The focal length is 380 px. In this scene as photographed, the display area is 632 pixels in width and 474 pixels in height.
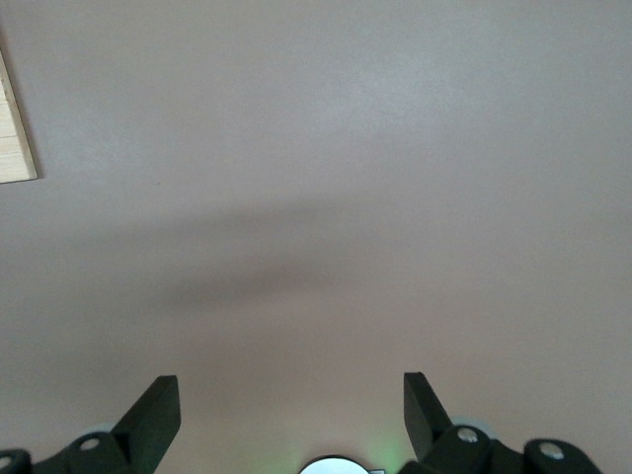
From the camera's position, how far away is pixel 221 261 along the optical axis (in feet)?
1.980

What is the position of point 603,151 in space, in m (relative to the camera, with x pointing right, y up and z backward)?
(0.412, 0.126, -0.546)

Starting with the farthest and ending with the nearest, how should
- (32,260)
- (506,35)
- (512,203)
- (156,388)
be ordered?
(32,260) → (512,203) → (506,35) → (156,388)

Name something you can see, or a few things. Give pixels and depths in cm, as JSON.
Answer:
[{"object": "board", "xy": [15, 138], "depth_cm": 55.1}]

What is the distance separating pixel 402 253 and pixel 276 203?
8.20 inches

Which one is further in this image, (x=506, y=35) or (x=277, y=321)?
(x=277, y=321)

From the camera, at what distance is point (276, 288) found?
612 millimetres

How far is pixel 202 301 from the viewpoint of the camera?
0.621 m

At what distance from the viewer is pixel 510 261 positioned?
58.9 cm

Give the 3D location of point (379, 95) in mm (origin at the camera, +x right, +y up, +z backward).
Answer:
(86, 202, -538)

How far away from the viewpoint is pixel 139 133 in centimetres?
56.1

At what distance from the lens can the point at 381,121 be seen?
54.7 cm

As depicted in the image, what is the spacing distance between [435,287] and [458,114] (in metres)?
0.263

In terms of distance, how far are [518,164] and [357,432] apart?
51.6 centimetres

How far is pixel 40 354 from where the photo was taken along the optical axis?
653 mm

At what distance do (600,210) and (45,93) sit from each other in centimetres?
83.6

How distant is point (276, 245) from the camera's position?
0.595 m

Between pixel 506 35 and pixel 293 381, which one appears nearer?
pixel 506 35
